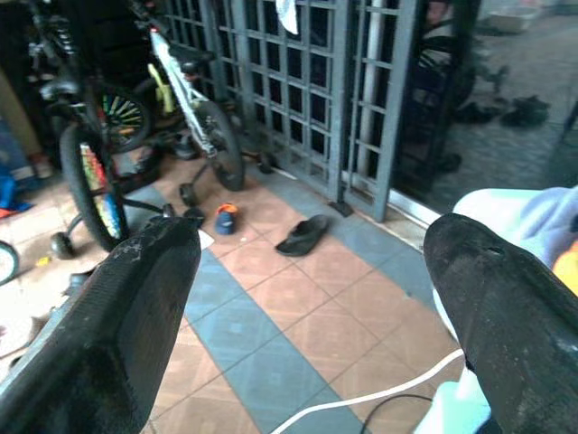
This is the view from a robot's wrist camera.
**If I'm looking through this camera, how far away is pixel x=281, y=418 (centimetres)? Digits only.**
87.4

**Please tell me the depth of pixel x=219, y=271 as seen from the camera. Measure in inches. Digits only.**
49.3

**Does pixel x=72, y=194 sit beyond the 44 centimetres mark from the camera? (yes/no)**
Yes.

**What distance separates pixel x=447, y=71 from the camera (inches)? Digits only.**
41.4

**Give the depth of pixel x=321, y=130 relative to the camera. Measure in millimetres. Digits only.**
1410

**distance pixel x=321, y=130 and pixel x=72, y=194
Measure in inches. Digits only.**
34.1

